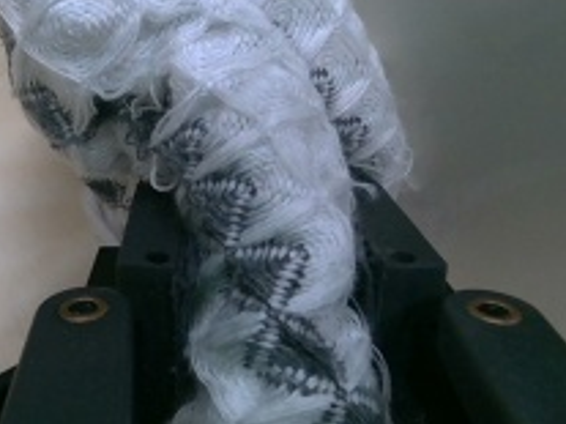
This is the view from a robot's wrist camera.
What is the depth value of the rolled white cloth near x=228, y=135 (centimeters)?
Answer:
7.3
What is the depth value of pixel x=263, y=414 (centimeters)?
Answer:
6.7
What is the depth value of pixel x=321, y=88 (centimeters)?
Answer:
8.8
What is the depth value of pixel x=34, y=28 (centimeters)?
Answer:
7.4
